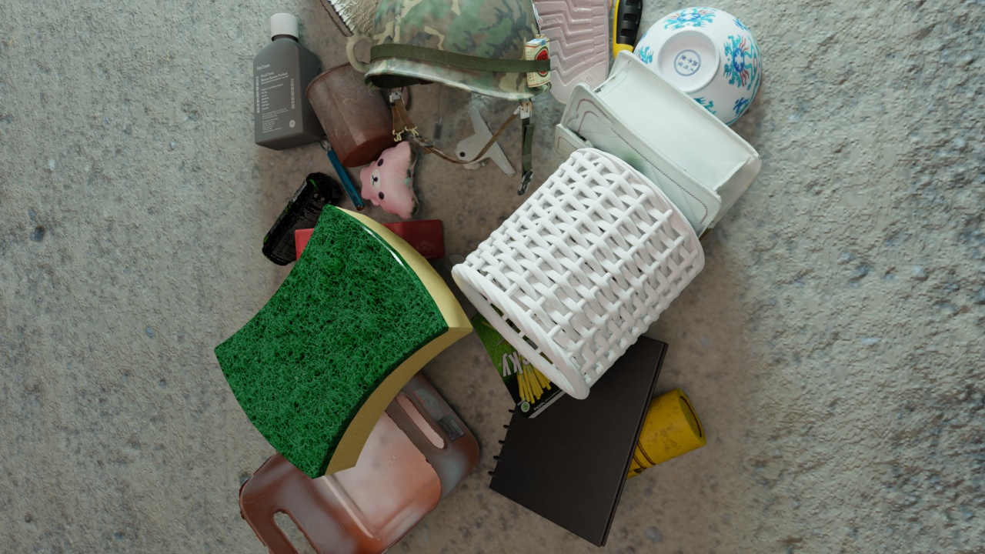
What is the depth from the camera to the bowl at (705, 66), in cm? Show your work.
Edge pixels: (653, 24), (754, 98)
Actual size across the line of sight ≈ 13.5 cm
Apparent size = √((754 - 653)² + (98 - 24)²) = 125 px
Focal length ≈ 710 px
Depth = focal length · actual size / apparent size = 710 · 13.5 / 125 = 76.7 cm
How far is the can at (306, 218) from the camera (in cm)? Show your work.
Edge pixels: (332, 177), (269, 260)
Actual size across the line of sight ≈ 14.3 cm
Apparent size = √((332 - 269)² + (260 - 177)²) = 104 px
Depth = focal length · actual size / apparent size = 710 · 14.3 / 104 = 97.6 cm
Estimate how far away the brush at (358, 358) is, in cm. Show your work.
Edge pixels: (415, 250), (258, 431)
Actual size across the line of sight ≈ 26.4 cm
Apparent size = √((415 - 258)² + (431 - 250)²) = 240 px
Depth = focal length · actual size / apparent size = 710 · 26.4 / 240 = 78.1 cm
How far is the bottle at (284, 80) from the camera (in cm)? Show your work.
Edge pixels: (284, 12), (286, 148)
Actual size across the line of sight ≈ 18.4 cm
Apparent size = √((286 - 284)² + (148 - 12)²) = 136 px
Depth = focal length · actual size / apparent size = 710 · 18.4 / 136 = 96.1 cm
